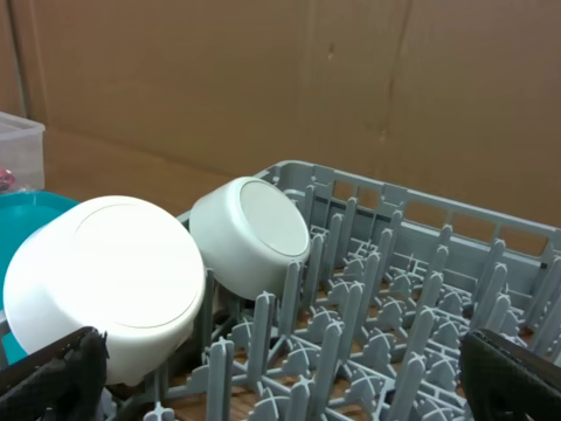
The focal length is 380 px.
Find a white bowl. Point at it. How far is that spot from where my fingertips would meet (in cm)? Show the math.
Where the fingertips would meet: pixel (281, 348), depth ≈ 9.5 cm
White bowl: pixel (105, 273), depth ≈ 22.0 cm
Forward = object depth - fingertip depth = 22.0 - 9.5 = 12.5 cm
Right of the fingertips ≈ -10.2 cm
Down from the fingertips ≈ 0.2 cm
Total distance = √(forward² + right² + down²) = √(12.5² + (-10.2)² + 0.2²) = 16.1 cm
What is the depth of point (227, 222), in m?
0.298
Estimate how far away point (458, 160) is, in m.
0.537
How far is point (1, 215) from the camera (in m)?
0.478
